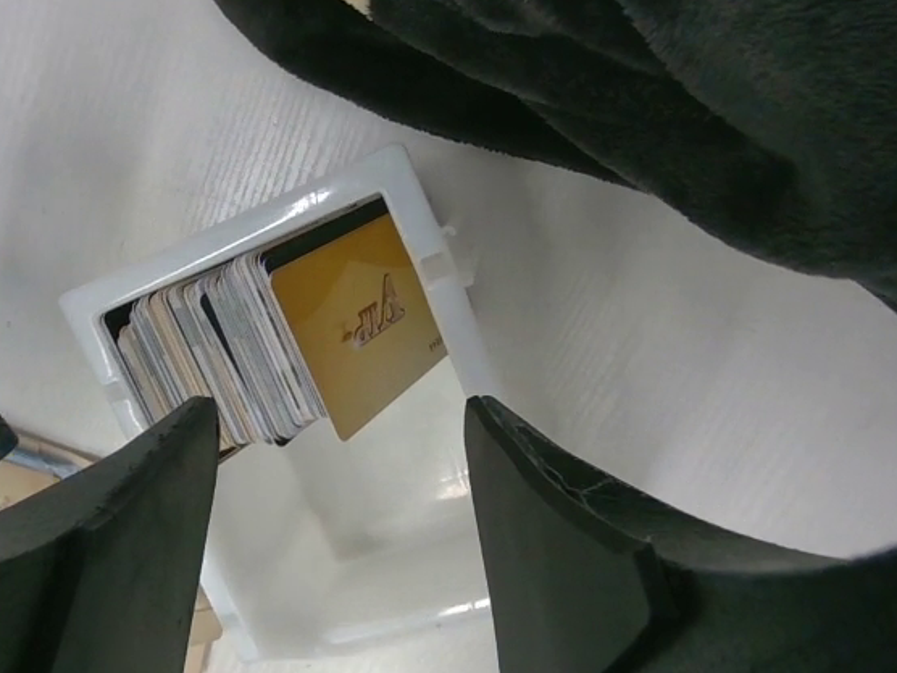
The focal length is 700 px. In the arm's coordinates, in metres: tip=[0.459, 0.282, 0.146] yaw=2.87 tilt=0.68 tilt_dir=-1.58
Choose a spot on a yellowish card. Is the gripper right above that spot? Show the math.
Yellowish card: at (347, 288)
Going straight down, the gripper lands at: (385, 337)
Error right in the picture ~ -0.011 m
Error up in the picture ~ 0.014 m
Picture right, in the arm's axes = (cos(yaw), sin(yaw)) = (cos(2.87), sin(2.87)) = (-0.963, 0.268)
Picture up, in the arm's axes = (-sin(yaw), cos(yaw)) = (-0.268, -0.963)
Move = error right * picture right + error up * picture up = -0.011 * (-0.963, 0.268) + 0.014 * (-0.268, -0.963) = (0.007, -0.016) m
Goal = tip + move = (0.459, 0.282) + (0.007, -0.016) = (0.466, 0.266) m
Distance to move = sqrt(0.007**2 + (-0.016)**2) = 0.017 m
Lined up (within 0.02 m)? 0.017 < 0.02, so yes
